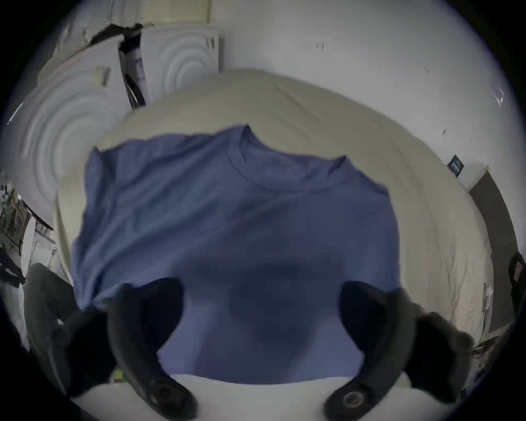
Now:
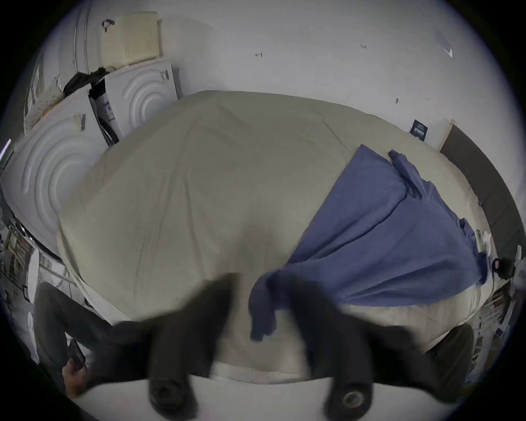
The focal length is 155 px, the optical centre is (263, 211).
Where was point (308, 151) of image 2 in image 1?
[397, 182]
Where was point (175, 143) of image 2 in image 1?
[231, 122]
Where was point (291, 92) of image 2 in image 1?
[346, 93]
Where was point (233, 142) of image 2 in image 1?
[318, 144]
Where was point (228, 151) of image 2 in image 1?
[317, 157]
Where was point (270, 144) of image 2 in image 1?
[362, 162]
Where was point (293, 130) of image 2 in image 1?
[375, 147]
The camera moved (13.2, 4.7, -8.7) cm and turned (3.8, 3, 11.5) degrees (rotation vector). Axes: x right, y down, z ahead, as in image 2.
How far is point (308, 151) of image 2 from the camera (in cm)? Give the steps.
In image 1: (397, 182)
Lens distortion: too large to triangulate
Depth: about 33.2 cm
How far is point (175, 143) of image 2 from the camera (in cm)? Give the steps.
In image 1: (231, 122)
Lens distortion: too large to triangulate
Depth: about 35.5 cm
